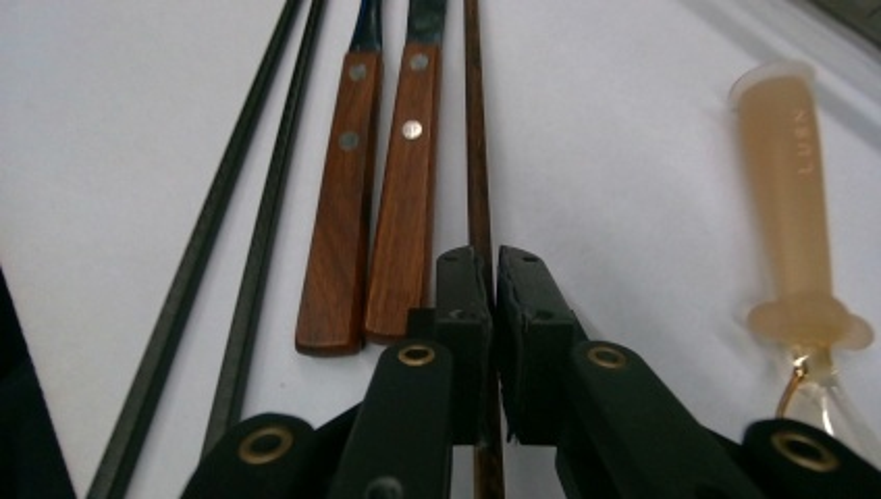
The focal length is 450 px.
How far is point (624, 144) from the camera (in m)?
0.138
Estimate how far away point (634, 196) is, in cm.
13.1
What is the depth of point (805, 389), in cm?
10.7
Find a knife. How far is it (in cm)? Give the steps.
Location: (402, 244)
Edge pixels: (387, 167), (432, 174)
Size in the image = sqrt((432 - 387)^2 + (174 - 167)^2) = 46 px
True size ≈ 1.3 cm
Depth = focal length * true size / size in the image = 450 * 1.3 / 46 = 12.7 cm
